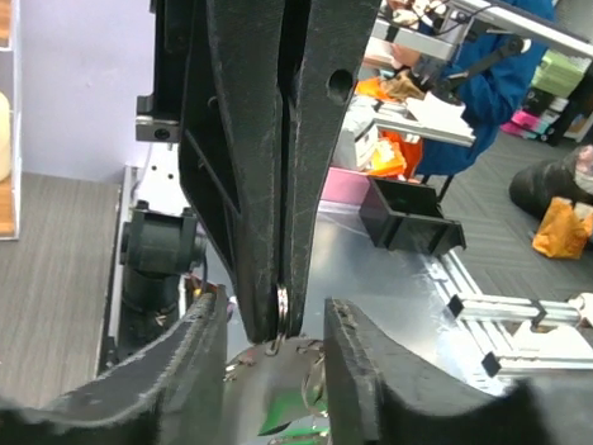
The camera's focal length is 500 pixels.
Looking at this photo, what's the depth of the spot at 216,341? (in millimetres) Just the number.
127

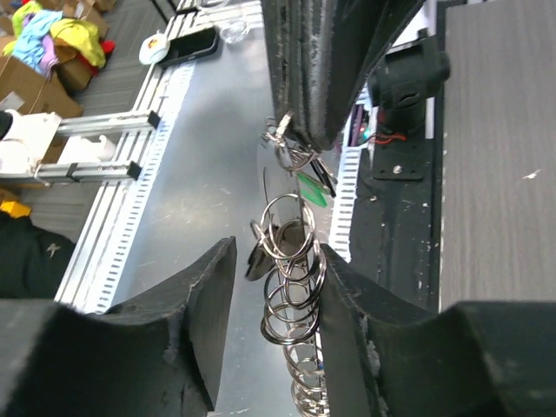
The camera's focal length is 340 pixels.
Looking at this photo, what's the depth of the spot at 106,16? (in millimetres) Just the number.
2633

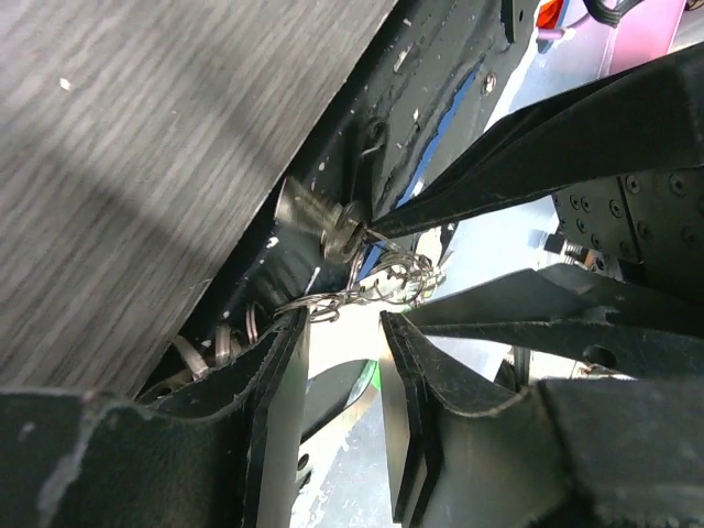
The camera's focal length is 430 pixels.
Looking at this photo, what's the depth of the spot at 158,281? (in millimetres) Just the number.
107

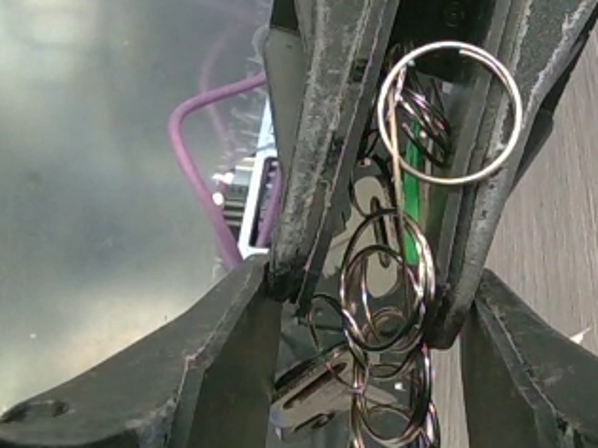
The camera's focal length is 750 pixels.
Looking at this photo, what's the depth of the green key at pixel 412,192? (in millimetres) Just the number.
123

